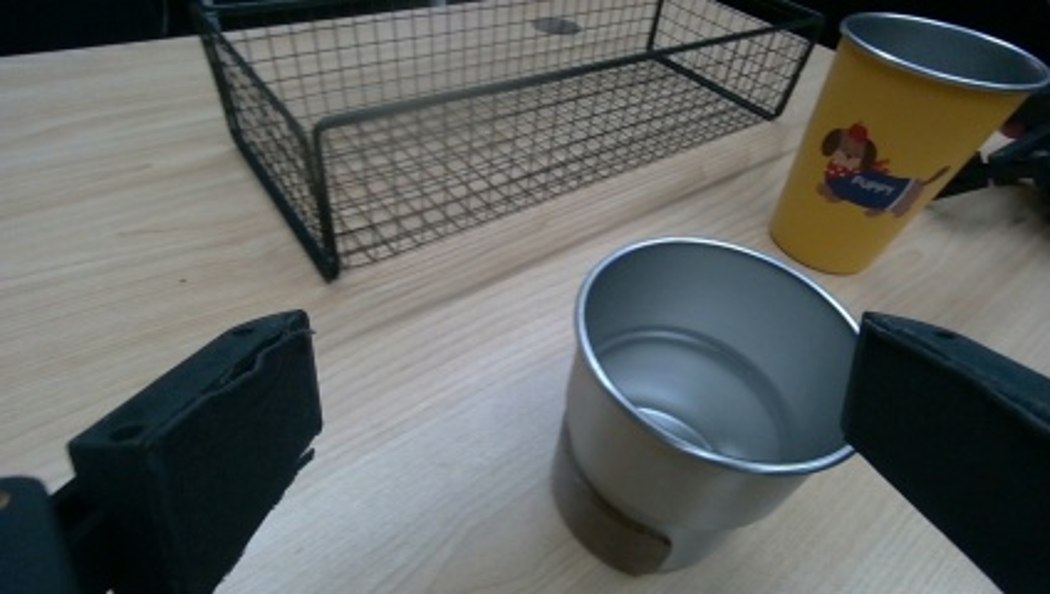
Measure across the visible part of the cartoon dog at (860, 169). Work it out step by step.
True size ≈ 4.8 cm
Edges: (824, 152), (917, 197)
Size in the image = √((917 - 824)² + (197 - 152)²) = 103 px
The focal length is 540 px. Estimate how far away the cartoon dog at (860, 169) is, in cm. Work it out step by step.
Distance = focal length × true size / size in the image = 540 × 4.8 / 103 = 25.2 cm
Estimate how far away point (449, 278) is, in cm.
26.5
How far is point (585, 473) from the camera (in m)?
0.154
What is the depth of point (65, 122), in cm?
32.3
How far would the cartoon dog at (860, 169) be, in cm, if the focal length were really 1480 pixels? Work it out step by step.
Distance = focal length × true size / size in the image = 1480 × 4.8 / 103 = 69.0 cm
